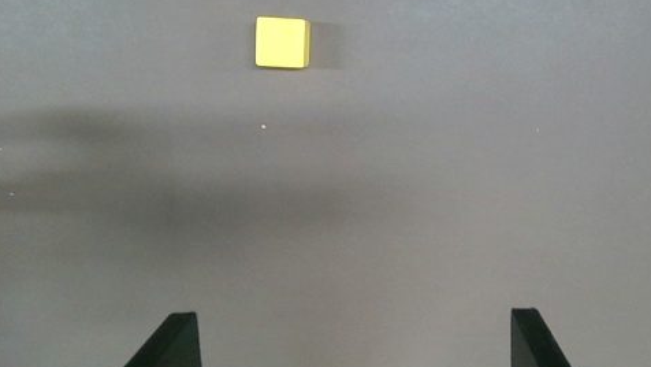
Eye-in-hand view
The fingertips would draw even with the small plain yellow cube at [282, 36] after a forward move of 15.4 inches.
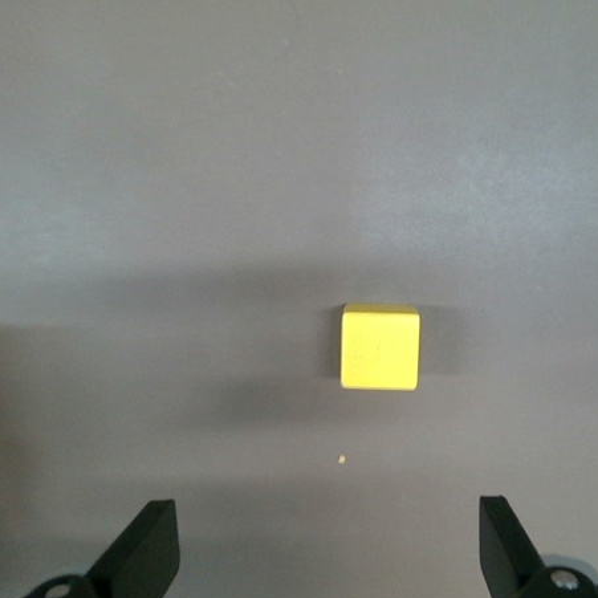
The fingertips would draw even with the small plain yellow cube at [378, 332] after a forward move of 6.4 inches.
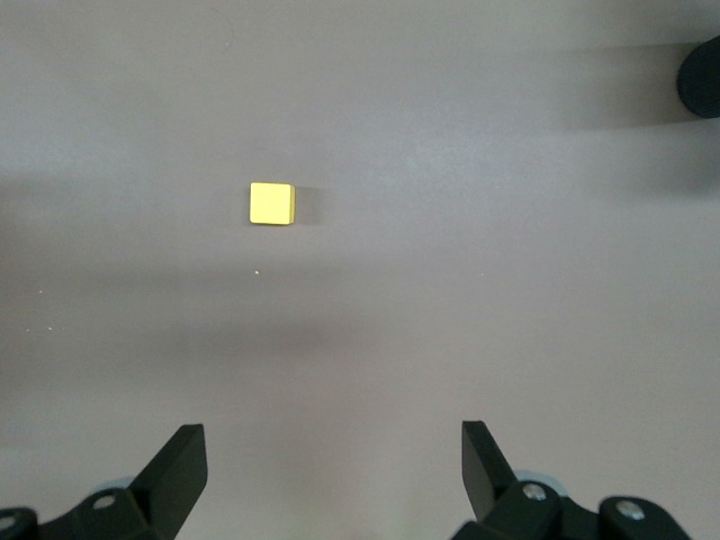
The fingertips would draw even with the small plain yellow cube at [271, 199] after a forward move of 15.5 inches.
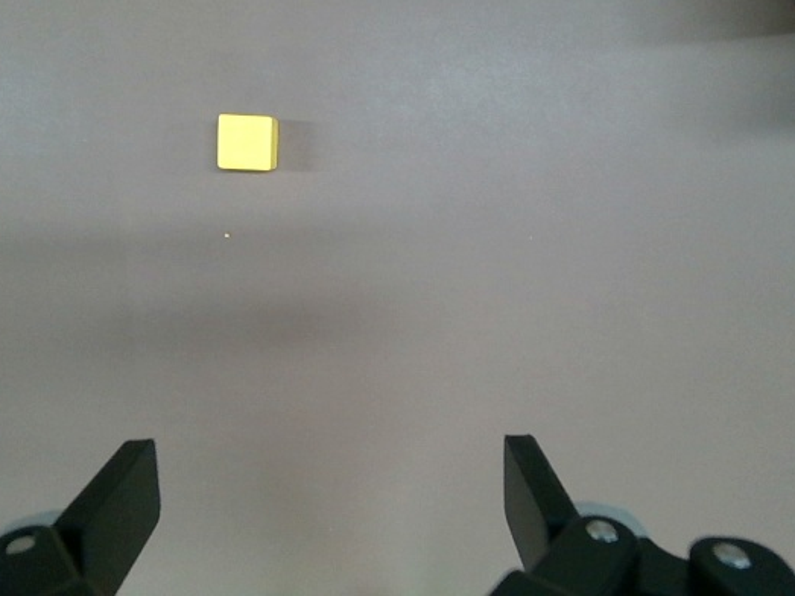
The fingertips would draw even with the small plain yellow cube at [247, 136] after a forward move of 15.5 inches.
